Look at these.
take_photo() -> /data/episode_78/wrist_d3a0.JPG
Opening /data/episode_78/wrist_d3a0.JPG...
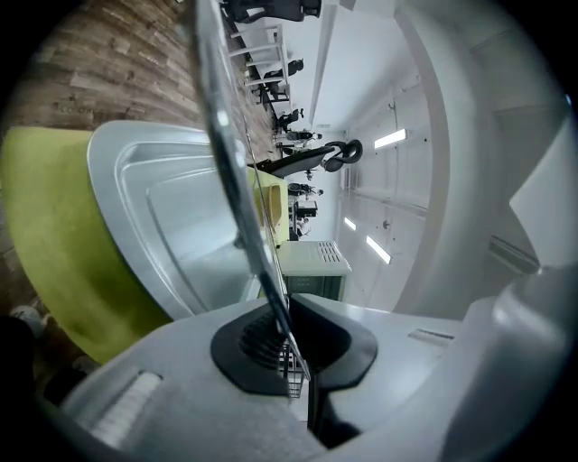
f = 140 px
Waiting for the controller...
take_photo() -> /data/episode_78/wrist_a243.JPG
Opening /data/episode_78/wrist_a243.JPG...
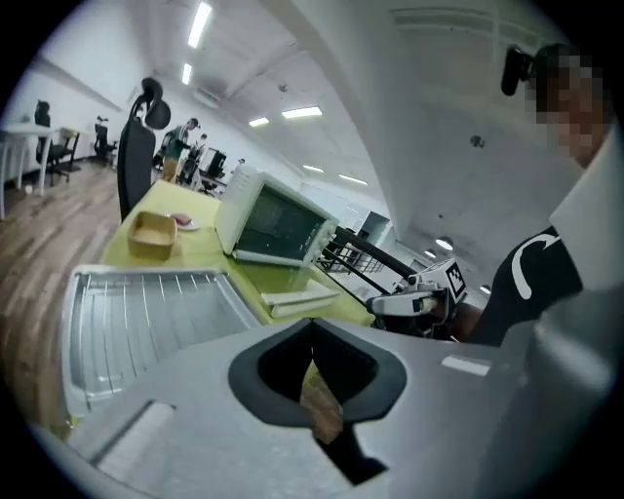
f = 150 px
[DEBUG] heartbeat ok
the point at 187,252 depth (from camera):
0.331 m
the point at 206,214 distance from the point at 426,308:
0.830 m
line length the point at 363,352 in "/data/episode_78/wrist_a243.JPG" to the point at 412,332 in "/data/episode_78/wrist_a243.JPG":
0.247 m
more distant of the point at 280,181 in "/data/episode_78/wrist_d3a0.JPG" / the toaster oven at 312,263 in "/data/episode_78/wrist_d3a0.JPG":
the point at 280,181 in "/data/episode_78/wrist_d3a0.JPG"
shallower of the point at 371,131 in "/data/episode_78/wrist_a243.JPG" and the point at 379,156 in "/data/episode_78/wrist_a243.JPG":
the point at 371,131 in "/data/episode_78/wrist_a243.JPG"
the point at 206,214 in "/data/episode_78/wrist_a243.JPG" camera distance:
0.605 m
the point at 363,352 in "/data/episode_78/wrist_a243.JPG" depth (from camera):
0.055 m
